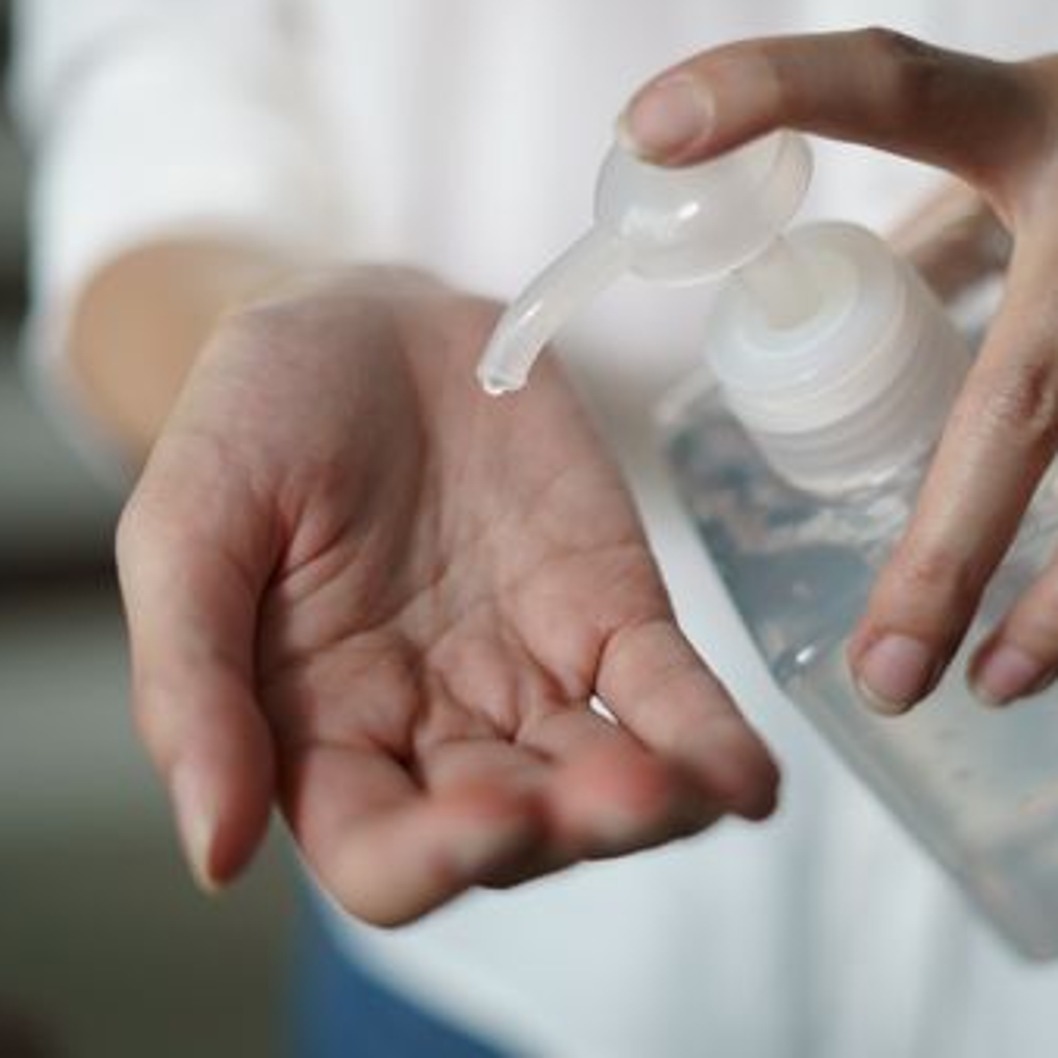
> i need the depth for the hand sanitizer bottle @ 847,504
459 millimetres.
> The pump nozzle length?
50 millimetres.
> If I'm looking through this camera, how far away is the pump nozzle?
407 millimetres.
